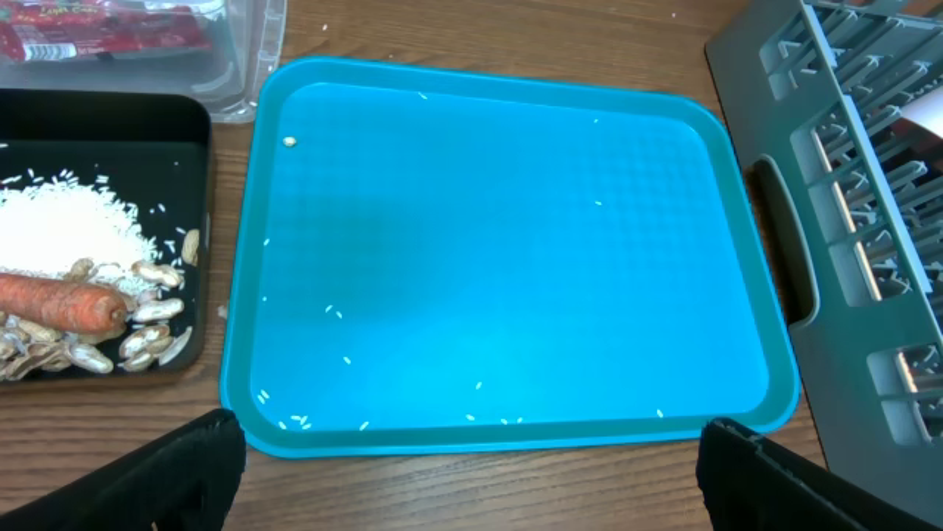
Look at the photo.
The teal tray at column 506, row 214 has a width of 0.41 m.
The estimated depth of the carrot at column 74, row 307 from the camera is 0.26 m.
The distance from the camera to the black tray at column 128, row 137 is 0.34 m.
